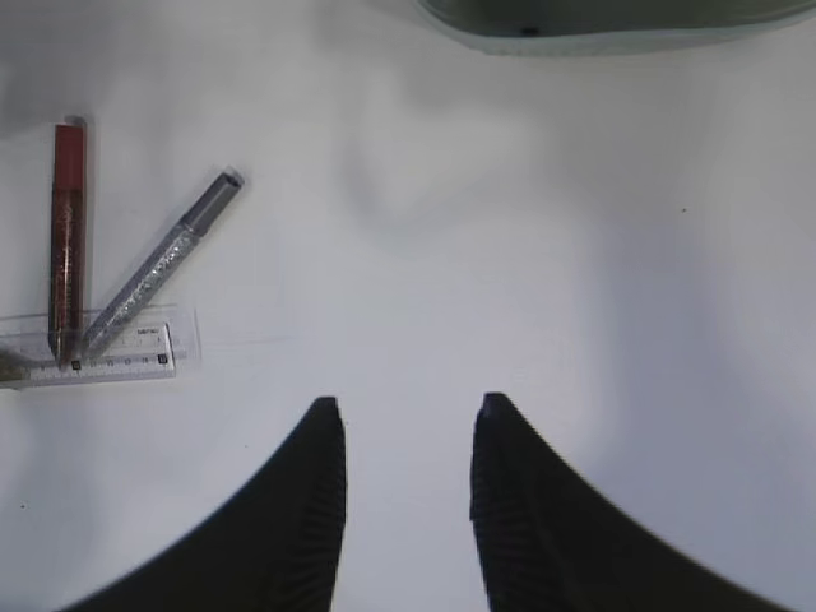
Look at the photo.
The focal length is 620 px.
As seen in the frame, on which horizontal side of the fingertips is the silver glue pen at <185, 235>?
Left.
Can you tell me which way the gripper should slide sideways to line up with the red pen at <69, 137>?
Left.
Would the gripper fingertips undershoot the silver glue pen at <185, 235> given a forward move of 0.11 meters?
Yes.
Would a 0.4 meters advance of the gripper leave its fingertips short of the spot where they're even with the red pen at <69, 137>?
No.
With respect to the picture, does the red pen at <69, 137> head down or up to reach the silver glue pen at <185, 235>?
Down.
